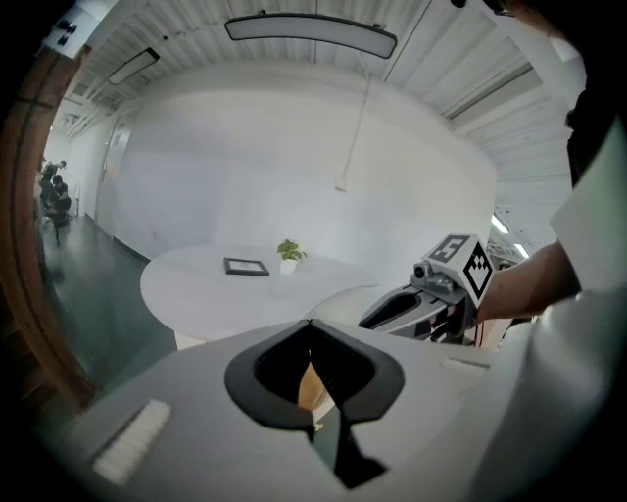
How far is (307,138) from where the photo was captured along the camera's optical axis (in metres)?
1.048

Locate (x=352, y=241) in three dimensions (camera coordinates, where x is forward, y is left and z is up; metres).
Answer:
(1.192, -0.339, 0.060)

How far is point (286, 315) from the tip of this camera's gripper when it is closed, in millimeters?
276

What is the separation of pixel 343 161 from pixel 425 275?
1.180m

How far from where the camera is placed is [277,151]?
3.497ft

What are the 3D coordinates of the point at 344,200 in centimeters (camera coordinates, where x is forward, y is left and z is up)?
(113.6, -26.7, 38.8)

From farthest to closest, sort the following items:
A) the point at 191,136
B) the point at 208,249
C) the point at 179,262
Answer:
the point at 191,136, the point at 208,249, the point at 179,262

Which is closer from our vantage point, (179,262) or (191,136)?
(179,262)

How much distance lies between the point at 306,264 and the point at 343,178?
2.488 ft

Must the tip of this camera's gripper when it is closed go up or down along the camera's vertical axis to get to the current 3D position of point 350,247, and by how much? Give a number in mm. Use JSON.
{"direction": "up", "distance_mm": 65}

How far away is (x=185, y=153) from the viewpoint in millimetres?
1039

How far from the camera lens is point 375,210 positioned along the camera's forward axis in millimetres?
1147

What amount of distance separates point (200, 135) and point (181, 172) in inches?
15.62

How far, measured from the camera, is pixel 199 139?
1019 mm

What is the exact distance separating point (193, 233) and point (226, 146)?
85.6cm

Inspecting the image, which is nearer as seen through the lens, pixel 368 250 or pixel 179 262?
pixel 179 262

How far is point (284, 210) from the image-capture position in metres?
1.150

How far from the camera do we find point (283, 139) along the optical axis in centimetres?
104.8

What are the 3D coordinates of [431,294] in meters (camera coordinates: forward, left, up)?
(0.153, -0.153, -0.058)

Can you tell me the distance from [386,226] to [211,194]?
5.090 ft

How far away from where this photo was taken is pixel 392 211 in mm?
1147

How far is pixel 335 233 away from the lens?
1.181 m

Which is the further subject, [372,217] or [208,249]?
[372,217]

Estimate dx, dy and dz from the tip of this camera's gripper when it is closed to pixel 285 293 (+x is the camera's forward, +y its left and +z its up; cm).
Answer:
(34.7, 8.9, -9.0)

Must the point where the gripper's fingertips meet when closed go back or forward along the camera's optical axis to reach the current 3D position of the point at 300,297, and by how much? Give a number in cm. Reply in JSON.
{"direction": "forward", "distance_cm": 35.1}

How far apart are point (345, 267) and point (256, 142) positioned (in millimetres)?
1252

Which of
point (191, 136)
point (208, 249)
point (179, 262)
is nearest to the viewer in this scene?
point (179, 262)
